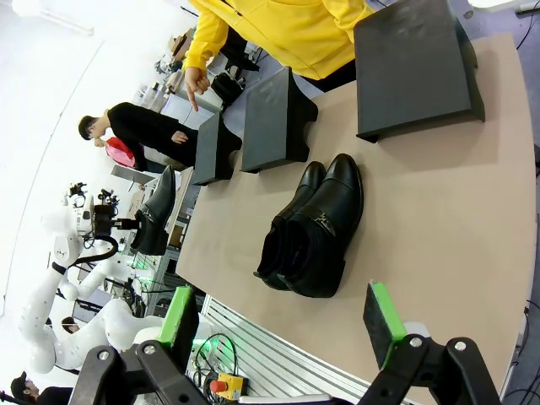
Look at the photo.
> Is the spot at (420, 271) at a shallower depth than the spot at (129, 288)?
yes
> What's the camera's distance to the spot at (100, 176), in millimeters? Number only.
4380
> How far from the camera would you say the spot at (217, 202) is, in millimeters? Number only.
1079
